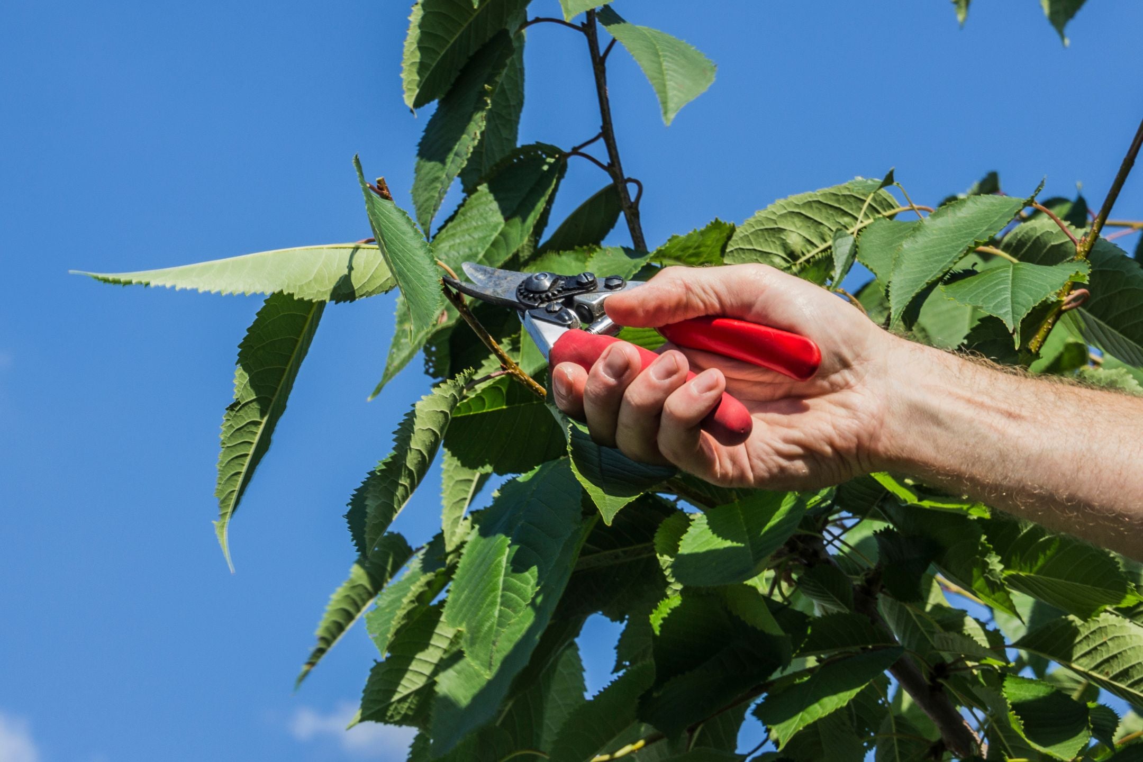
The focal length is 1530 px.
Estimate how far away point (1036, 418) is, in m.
0.75
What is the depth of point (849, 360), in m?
0.79
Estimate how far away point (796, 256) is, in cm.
90.5
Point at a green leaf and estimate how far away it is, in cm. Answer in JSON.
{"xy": [277, 273], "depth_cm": 78.3}
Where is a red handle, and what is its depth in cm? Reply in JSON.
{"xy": [595, 344], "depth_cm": 73.6}
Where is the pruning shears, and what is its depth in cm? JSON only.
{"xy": [592, 332], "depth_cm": 78.2}
